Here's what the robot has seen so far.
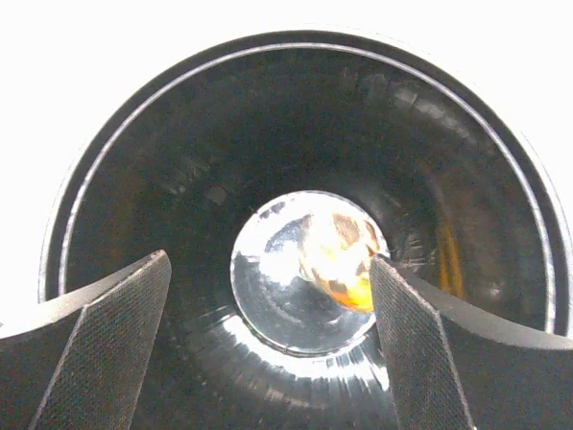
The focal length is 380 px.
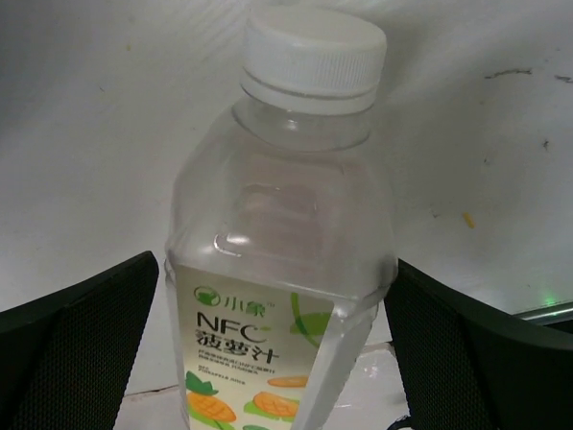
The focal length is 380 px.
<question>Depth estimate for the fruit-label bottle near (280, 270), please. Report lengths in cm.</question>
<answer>approximately 12 centimeters</answer>
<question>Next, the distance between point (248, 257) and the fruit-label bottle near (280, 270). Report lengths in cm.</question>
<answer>approximately 1 centimeter</answer>
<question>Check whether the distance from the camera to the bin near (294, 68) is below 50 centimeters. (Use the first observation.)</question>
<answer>yes</answer>
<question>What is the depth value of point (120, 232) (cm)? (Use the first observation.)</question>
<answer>approximately 22 centimeters</answer>
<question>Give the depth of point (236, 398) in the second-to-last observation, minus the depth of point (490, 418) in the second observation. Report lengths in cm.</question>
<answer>21 centimeters</answer>
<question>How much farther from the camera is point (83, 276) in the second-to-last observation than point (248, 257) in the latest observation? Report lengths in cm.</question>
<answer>8 centimeters</answer>
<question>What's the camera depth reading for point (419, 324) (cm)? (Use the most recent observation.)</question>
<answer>approximately 11 centimeters</answer>
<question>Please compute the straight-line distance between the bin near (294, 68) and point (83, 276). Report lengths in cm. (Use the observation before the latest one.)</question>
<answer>approximately 16 centimeters</answer>
